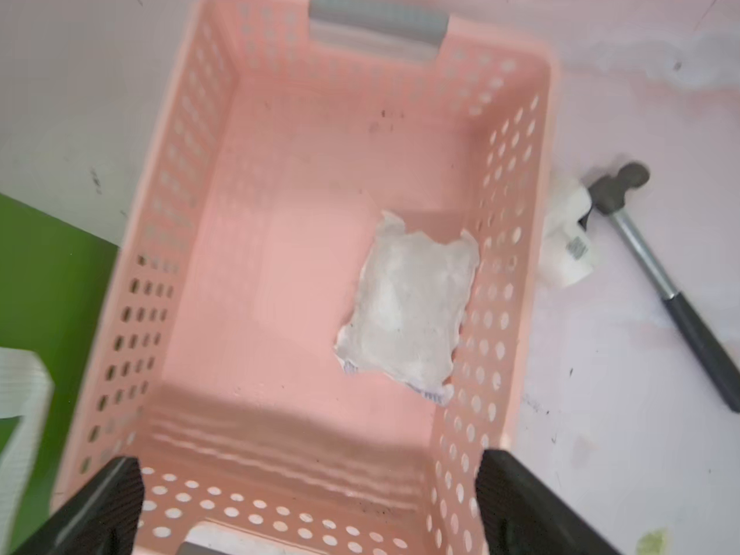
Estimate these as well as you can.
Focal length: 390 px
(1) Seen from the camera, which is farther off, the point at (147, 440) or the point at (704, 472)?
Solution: The point at (704, 472) lies farther out.
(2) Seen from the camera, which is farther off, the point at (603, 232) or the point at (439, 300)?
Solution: The point at (603, 232) lies farther out.
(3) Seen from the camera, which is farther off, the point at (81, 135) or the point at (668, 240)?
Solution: The point at (668, 240) lies farther out.
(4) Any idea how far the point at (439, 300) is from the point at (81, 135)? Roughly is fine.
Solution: Roughly 291 millimeters in a straight line.
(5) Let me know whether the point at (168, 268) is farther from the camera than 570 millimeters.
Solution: No
